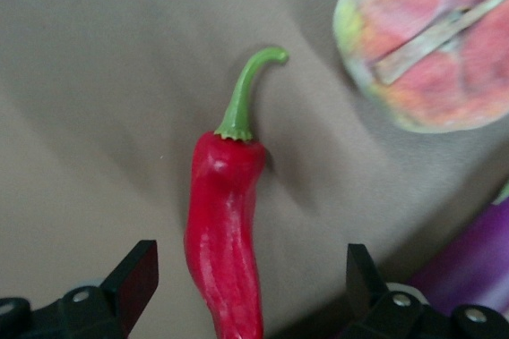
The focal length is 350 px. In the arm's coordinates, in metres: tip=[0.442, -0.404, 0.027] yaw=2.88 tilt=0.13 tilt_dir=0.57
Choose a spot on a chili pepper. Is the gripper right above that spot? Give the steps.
Chili pepper: at (224, 248)
Going straight down, the gripper lands at: (252, 265)
Gap right in the picture ~ -0.012 m
Gap up in the picture ~ 0.010 m
Picture right, in the arm's axes = (cos(yaw), sin(yaw)) = (cos(2.88), sin(2.88)) = (-0.966, 0.259)
Picture up, in the arm's axes = (-sin(yaw), cos(yaw)) = (-0.259, -0.966)
Move = gap right * picture right + gap up * picture up = -0.012 * (-0.966, 0.259) + 0.010 * (-0.259, -0.966) = (0.009, -0.013) m
Target = tip + move = (0.442, -0.404) + (0.009, -0.013) = (0.451, -0.417) m
Distance to move = sqrt(0.009**2 + (-0.013)**2) = 0.016 m
Lined up (within 0.02 m)? 0.016 < 0.02, so yes
